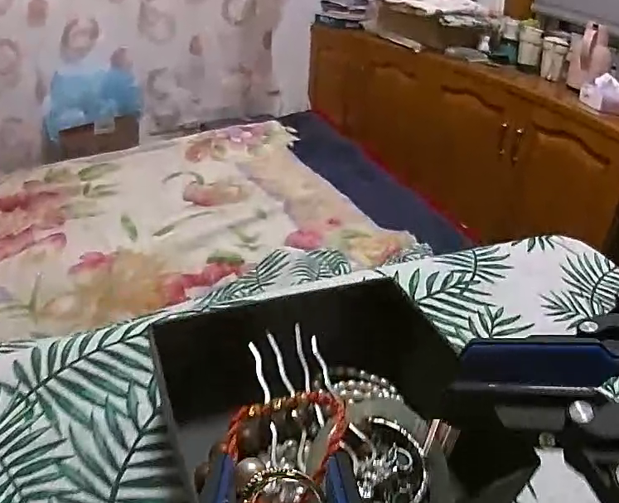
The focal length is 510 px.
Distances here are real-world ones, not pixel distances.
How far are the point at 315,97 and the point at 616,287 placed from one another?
6.728ft

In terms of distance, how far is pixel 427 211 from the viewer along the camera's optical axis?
3.547ft

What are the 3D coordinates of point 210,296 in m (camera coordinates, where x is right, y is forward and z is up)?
(-0.151, 0.767, -0.067)

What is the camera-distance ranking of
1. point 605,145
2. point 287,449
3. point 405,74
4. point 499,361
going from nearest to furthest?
1. point 499,361
2. point 287,449
3. point 605,145
4. point 405,74

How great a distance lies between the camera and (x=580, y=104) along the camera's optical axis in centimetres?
127.5

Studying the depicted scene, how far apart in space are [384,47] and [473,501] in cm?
190.1

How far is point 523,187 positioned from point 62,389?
144.1 centimetres

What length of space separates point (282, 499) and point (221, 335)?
83mm

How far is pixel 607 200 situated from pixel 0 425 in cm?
138.3

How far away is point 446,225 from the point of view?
1039 mm

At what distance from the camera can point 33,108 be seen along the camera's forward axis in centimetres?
172.3

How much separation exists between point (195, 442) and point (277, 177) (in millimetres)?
1000

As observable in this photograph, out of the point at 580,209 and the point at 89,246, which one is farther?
the point at 580,209

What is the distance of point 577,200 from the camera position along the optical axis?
1275 mm

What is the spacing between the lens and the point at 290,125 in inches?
58.42

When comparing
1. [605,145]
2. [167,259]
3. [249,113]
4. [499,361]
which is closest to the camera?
[499,361]

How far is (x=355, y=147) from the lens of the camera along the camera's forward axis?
134.3cm

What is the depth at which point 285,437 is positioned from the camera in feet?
0.74

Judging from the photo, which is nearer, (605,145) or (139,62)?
(605,145)

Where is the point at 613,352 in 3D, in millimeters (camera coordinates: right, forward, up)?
(104, 149, -30)

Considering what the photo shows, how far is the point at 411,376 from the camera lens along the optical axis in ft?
0.84

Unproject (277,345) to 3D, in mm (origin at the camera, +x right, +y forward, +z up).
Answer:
(-16, 251, -46)

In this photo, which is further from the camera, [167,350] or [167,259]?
[167,259]
